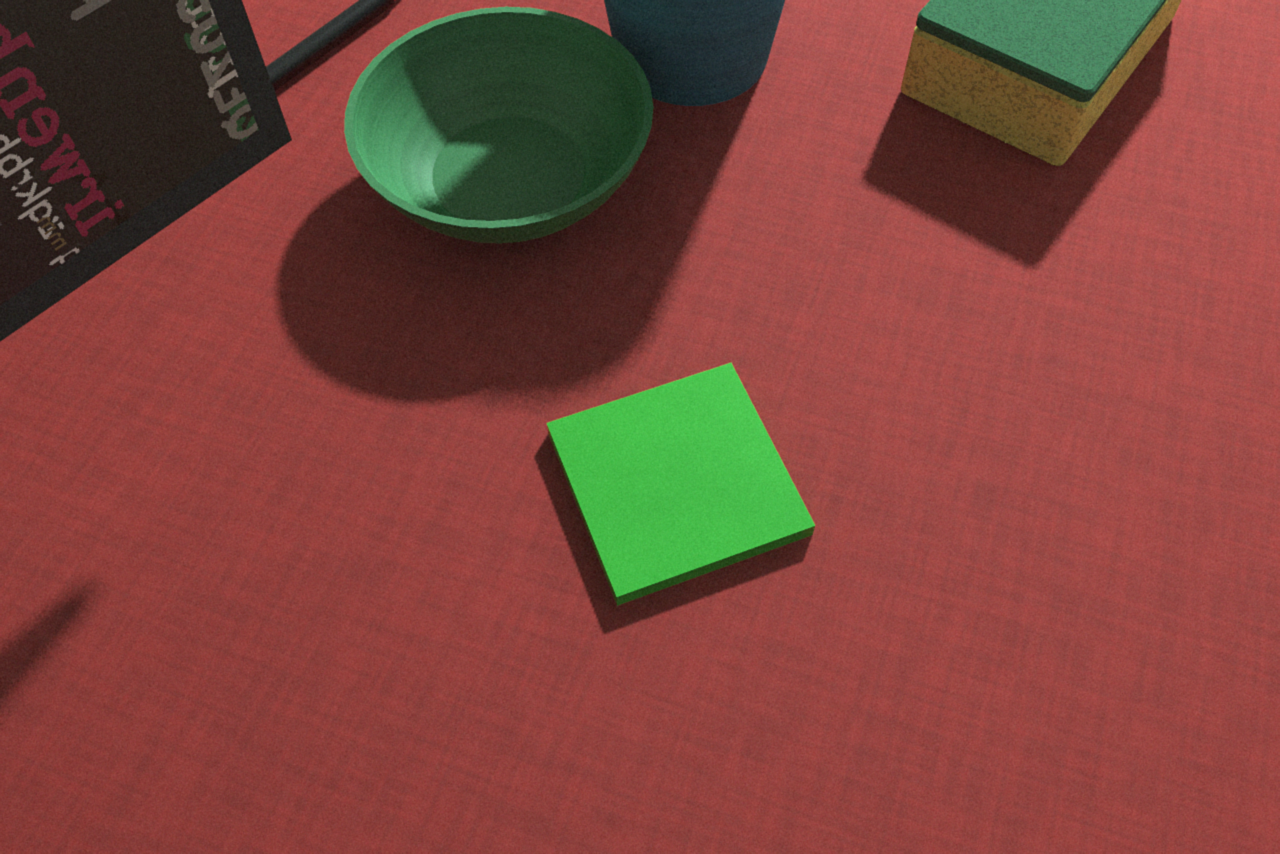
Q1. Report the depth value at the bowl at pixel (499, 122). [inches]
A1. 18.2 inches

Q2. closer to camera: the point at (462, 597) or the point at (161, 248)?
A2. the point at (462, 597)

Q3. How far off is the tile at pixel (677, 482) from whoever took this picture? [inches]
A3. 14.8 inches

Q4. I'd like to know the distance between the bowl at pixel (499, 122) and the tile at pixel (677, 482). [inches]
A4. 6.9 inches

